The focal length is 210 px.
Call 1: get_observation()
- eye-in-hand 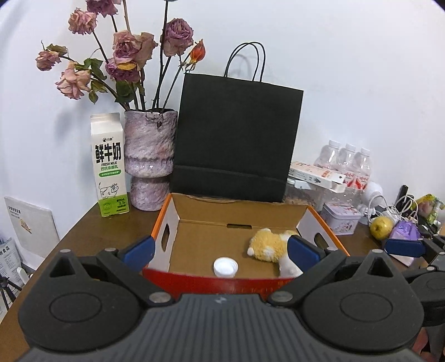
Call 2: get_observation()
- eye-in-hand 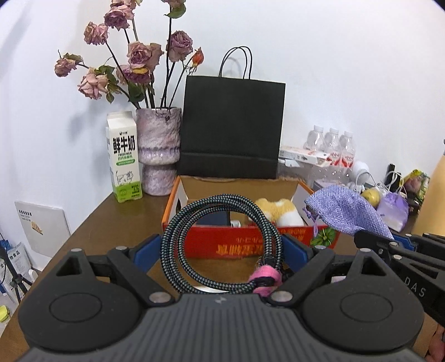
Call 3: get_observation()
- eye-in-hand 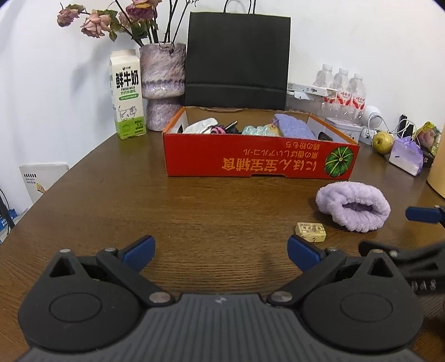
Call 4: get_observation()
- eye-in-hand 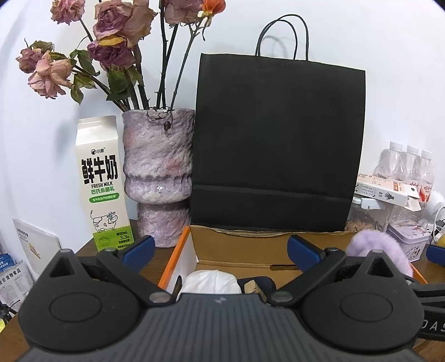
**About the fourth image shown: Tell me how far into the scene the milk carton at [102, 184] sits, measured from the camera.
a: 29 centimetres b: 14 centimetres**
a: 29 centimetres

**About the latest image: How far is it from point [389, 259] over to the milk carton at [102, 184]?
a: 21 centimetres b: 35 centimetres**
b: 35 centimetres

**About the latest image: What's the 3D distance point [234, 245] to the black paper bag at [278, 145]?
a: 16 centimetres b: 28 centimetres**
a: 16 centimetres

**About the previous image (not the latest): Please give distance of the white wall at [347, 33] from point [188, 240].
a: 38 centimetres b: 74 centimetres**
b: 74 centimetres

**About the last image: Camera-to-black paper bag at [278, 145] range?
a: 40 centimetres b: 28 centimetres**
b: 28 centimetres

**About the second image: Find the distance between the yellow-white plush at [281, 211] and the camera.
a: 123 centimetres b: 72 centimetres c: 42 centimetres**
c: 42 centimetres

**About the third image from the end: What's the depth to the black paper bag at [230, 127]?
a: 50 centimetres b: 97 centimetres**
a: 50 centimetres

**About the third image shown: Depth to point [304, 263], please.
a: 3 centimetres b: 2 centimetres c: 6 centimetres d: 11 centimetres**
d: 11 centimetres

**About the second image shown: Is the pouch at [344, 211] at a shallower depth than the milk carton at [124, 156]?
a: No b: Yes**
b: Yes

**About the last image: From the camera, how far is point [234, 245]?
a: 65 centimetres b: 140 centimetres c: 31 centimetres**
c: 31 centimetres

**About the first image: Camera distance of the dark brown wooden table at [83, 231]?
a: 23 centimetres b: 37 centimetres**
b: 37 centimetres

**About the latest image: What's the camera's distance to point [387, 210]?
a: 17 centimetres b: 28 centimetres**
b: 28 centimetres

